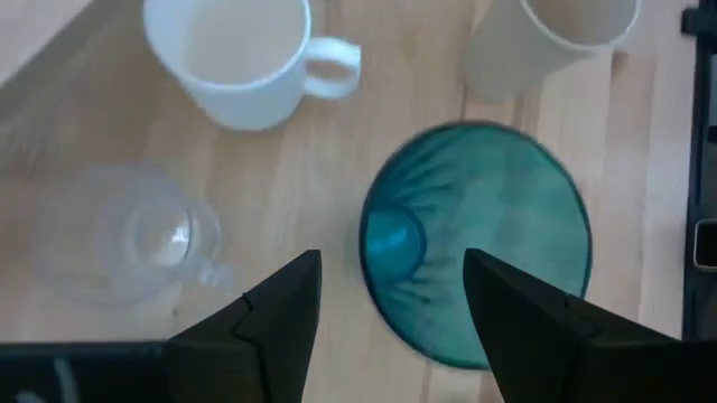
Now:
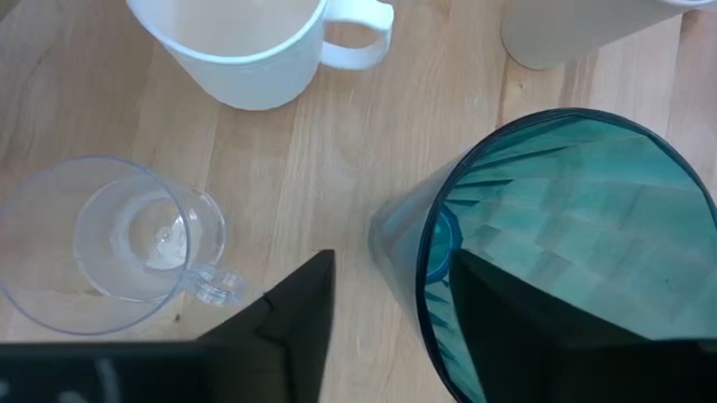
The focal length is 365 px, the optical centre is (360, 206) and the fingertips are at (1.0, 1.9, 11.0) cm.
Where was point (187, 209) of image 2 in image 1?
[188, 215]
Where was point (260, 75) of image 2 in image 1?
[253, 100]
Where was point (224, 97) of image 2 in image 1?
[222, 119]
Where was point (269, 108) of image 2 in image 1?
[261, 128]
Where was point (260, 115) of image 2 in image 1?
[253, 135]
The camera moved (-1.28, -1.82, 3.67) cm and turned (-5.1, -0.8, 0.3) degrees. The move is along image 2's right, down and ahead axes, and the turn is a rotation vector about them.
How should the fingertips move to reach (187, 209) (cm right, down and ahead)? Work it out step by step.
Match in image 1: (188, 215)
Lens distortion: small
With the camera's turn undone = (188, 215) rotated by (5.1, 0.8, -0.3) degrees = (194, 183)
Disparity in y = 183 − 209 = -26 px
Pixels from centre = 183 − 206 = -23 px
Depth = (focal length × move down − pixels from centre × move ahead) ÷ disparity = (365 × (-1.82) − (-23) × 3.67) ÷ (-26) = (-664.3 − (-84.41)) ÷ (-26) = -579.89 ÷ (-26) = 22.3 cm
Right of the camera = (x − centre x) × depth ÷ focal length = (187 − 360) × 22.3 ÷ 365 = -10.6 cm
Down from the camera = (y − centre y) × depth ÷ focal length = (209 − 206) × 22.3 ÷ 365 = 0.2 cm
Offset = (right, down, depth) − fingertips = (-10.6, 0.2, 22.3) − (1.0, 1.9, 11.0) = (-11.6, -1.7, 11.3) cm
Would closing now pinch that exact spot? no
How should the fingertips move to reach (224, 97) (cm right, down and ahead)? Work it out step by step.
Match in image 1: (222, 119)
Lens distortion: small
With the camera's turn undone = (222, 119) rotated by (5.1, 0.8, -0.3) degrees = (224, 85)
Disparity in y = 85 − 97 = -12 px
Pixels from centre = 85 − 206 = -121 px
Depth = (focal length × move down − pixels from centre × move ahead) ÷ disparity = (365 × (-1.82) − (-121) × 3.67) ÷ (-12) = (-664.3 − (-444.07)) ÷ (-12) = -220.23 ÷ (-12) = 18.4 cm
Right of the camera = (x − centre x) × depth ÷ focal length = (224 − 360) × 18.4 ÷ 365 = -6.9 cm
Down from the camera = (y − centre y) × depth ÷ focal length = (97 − 206) × 18.4 ÷ 365 = -5.5 cm
Offset = (right, down, depth) − fingertips = (-6.9, -5.5, 18.4) − (1.0, 1.9, 11.0) = (-7.9, -7.4, 7.4) cm
Would closing now pinch that exact spot? no
